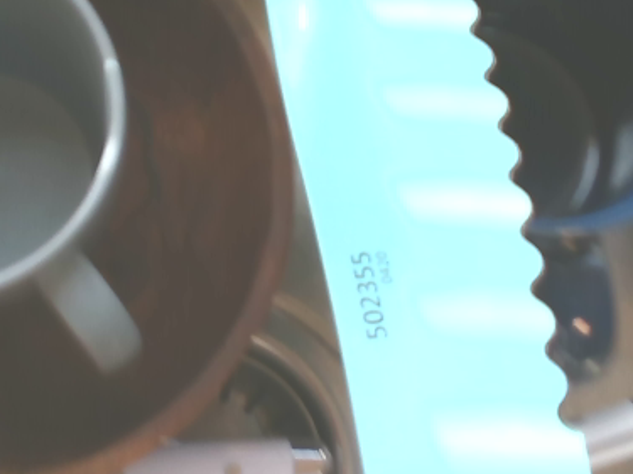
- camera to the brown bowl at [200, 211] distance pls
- 32.4 cm, roughly.
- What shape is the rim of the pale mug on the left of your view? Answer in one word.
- Round
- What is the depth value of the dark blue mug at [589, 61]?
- Depth: 33.6 cm.
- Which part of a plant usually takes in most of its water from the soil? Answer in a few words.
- The roots
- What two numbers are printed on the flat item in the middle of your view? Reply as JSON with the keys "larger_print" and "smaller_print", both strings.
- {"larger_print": "502355", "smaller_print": "0420"}
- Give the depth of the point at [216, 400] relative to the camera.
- Depth: 33.2 cm.
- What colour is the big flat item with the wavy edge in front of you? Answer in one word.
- Turquoise
